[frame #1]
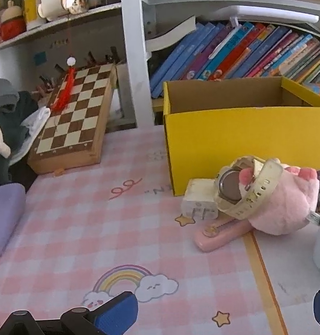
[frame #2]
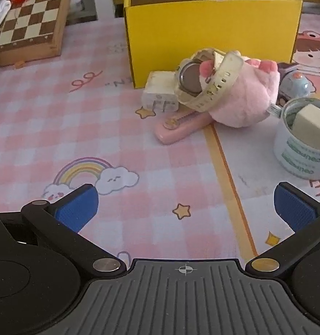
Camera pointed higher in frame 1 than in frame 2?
yes
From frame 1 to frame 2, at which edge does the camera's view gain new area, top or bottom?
bottom
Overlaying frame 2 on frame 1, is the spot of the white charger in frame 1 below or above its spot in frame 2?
below
